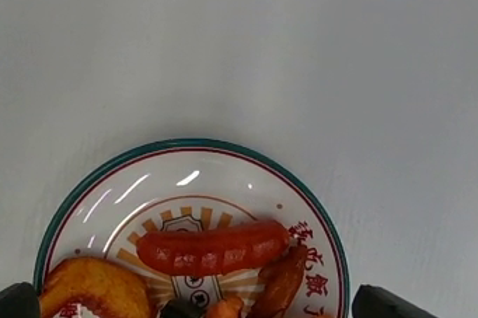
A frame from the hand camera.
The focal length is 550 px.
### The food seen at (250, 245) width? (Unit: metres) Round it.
I'd put it at 0.03 metres.

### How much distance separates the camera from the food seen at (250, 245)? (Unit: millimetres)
I'd say 334 millimetres.

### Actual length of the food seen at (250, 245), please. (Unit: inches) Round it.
close to 4 inches

